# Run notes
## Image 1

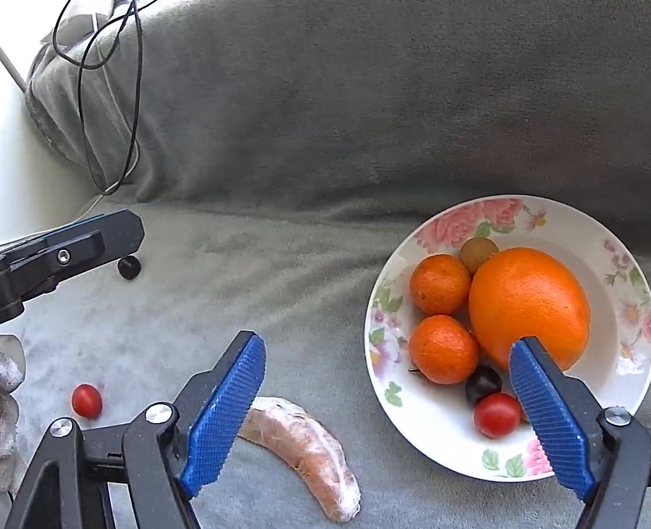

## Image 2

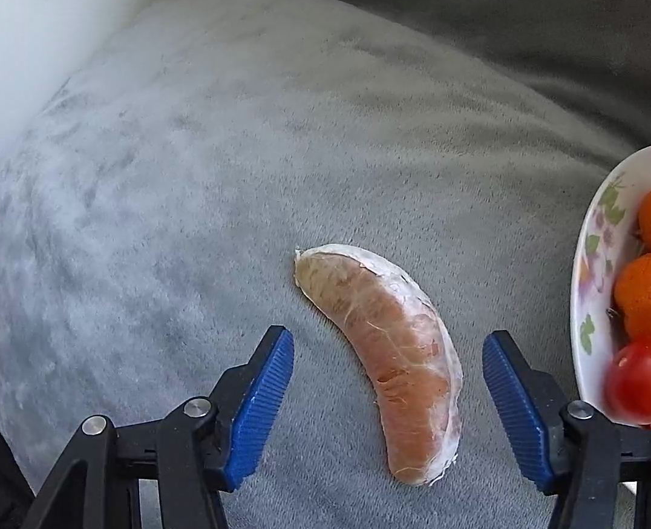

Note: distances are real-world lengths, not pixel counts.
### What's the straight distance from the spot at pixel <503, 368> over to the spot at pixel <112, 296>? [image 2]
Roughly 20.2 centimetres.

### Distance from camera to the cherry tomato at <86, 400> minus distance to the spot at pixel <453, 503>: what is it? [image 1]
The gap is 10.3 centimetres.

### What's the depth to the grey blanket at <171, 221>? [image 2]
Depth: 20.2 centimetres.

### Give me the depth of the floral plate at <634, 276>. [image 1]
Maybe 17.1 centimetres.

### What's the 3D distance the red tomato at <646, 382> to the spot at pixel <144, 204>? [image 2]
Looks like 26.5 centimetres.

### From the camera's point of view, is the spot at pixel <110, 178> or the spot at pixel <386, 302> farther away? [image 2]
It's the spot at pixel <110, 178>.

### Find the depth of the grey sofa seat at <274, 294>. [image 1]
28.5 centimetres from the camera.

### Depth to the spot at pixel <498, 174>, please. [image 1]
Close to 22.1 centimetres.

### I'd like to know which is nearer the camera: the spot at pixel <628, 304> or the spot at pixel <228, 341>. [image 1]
It's the spot at pixel <628, 304>.

